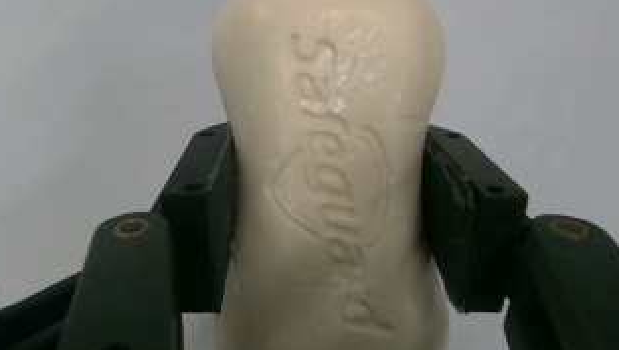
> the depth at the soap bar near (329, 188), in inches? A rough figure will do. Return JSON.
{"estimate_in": 3}
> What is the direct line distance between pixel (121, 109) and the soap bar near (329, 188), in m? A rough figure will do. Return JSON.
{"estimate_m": 0.11}
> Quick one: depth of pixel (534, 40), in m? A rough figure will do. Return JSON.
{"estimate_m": 0.18}
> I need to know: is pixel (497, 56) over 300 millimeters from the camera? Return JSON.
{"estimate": false}
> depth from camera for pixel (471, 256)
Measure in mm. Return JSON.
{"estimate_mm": 73}
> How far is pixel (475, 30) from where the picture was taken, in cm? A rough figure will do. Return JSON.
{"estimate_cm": 17}
